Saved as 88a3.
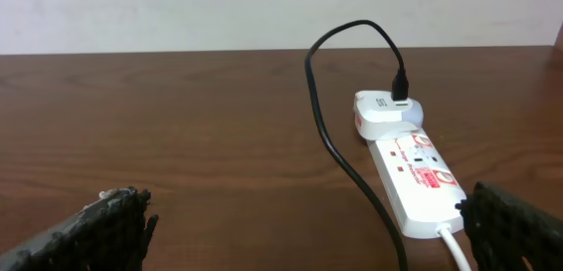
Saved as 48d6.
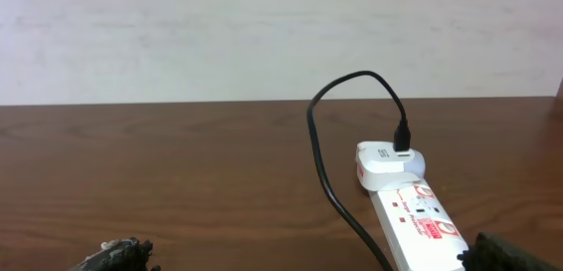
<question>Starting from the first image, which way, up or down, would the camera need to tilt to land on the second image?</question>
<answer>up</answer>
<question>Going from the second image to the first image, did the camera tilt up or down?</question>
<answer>down</answer>
